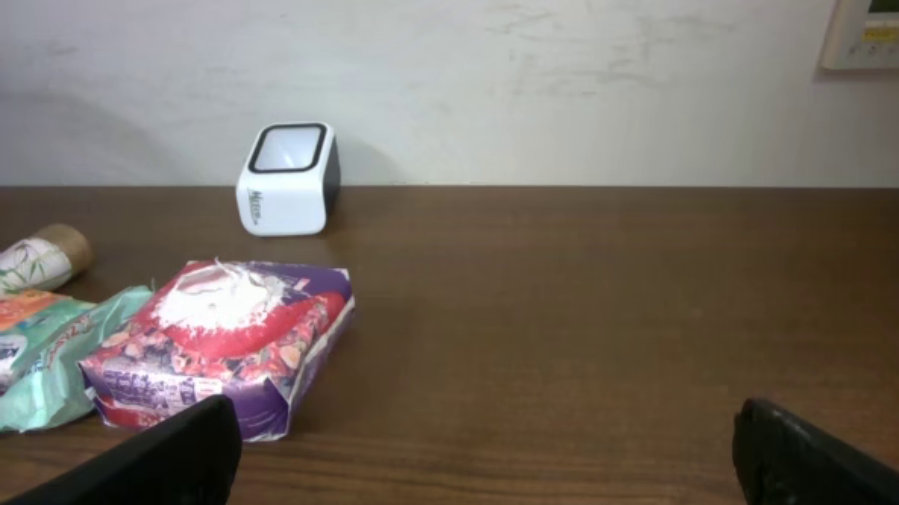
### What's the approach-axis offset to the pale green packet at (46, 399) from the fingertips? Give it in mm.
146 mm.

### sideways move needed to align with the pale green packet at (46, 399)? Give it in mm.
Left: 253 mm.

